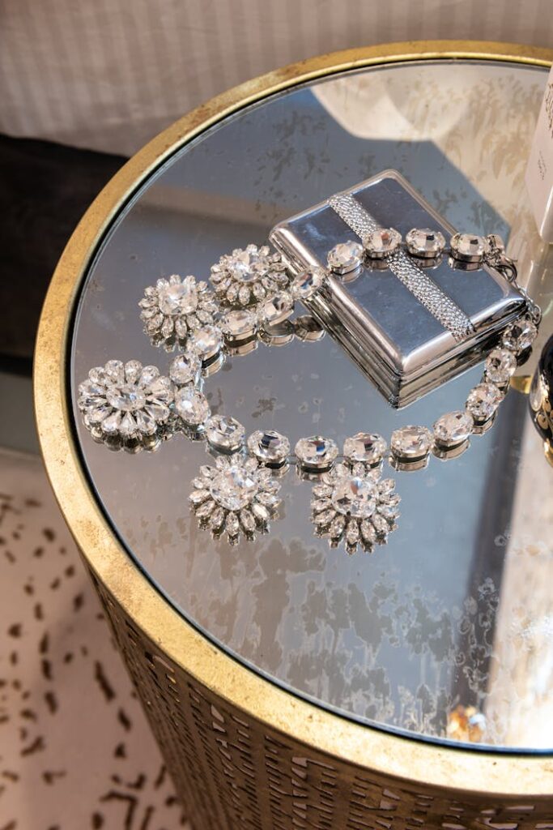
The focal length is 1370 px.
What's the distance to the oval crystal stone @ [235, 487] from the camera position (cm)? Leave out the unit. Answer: 54.7
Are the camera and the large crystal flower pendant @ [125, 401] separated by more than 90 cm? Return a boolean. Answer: False
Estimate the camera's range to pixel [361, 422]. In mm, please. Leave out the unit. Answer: 569
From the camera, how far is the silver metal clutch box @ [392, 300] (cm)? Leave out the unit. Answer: 58.2
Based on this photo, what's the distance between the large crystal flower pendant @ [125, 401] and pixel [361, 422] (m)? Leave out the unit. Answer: 0.098
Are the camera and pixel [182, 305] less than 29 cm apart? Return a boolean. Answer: False
